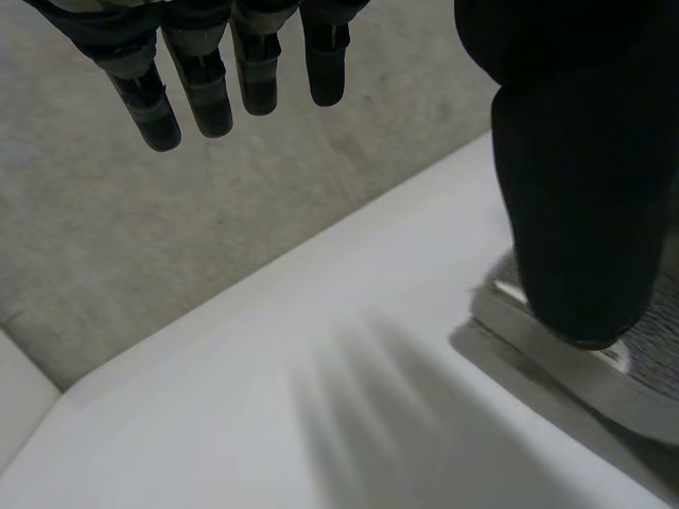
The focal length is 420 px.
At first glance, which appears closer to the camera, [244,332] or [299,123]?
[244,332]

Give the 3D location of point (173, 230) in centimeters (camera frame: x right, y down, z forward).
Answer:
(-26.4, -4.3, 65.6)

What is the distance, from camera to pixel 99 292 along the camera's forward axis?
2.137ft

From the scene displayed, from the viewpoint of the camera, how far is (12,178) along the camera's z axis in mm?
588

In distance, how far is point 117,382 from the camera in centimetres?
55.6

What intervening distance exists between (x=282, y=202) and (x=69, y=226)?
1.054 feet

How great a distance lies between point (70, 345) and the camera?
2.165ft

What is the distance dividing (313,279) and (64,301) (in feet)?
1.37

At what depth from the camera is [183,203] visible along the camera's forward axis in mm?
649

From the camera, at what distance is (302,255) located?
2.099 feet

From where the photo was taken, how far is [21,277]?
0.62 m

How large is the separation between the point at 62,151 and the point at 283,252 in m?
0.35

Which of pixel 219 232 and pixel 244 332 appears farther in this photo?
pixel 219 232

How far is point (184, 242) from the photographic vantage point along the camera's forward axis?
2.177ft

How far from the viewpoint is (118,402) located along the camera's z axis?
1.603 feet

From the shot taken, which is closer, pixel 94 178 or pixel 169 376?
pixel 169 376

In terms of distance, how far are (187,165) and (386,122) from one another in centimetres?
32.9

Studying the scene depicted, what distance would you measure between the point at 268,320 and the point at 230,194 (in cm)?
27.4

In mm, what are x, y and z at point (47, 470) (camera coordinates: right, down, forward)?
(-300, 218, 423)

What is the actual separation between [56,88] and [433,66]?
0.57m

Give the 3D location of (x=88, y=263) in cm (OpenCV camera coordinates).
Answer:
(-38.8, 0.8, 63.8)
